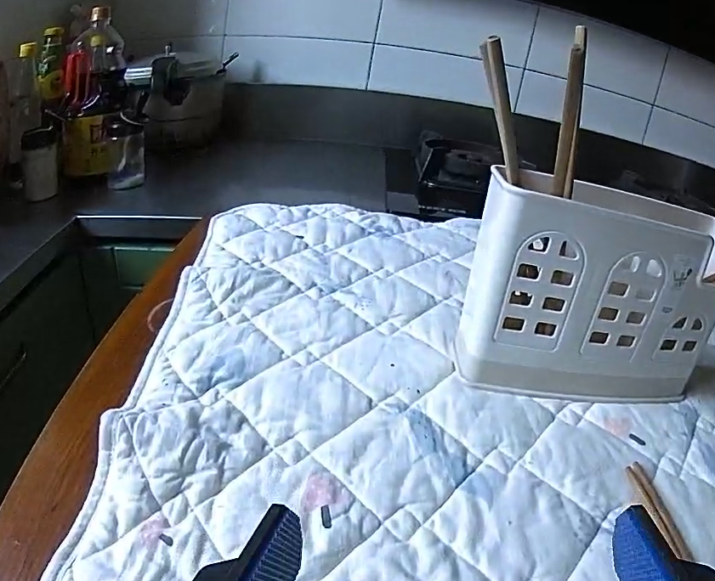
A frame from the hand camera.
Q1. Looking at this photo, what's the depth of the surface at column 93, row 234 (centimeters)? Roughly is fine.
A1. 67 centimeters.

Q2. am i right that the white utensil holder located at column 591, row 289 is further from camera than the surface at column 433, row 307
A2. No.

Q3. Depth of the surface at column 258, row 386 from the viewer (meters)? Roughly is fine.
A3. 0.34 meters.

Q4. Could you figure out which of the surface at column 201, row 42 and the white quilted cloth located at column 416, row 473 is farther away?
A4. The surface at column 201, row 42.

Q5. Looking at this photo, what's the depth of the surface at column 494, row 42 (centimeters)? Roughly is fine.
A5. 24 centimeters.

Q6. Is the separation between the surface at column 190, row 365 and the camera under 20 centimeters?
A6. No.

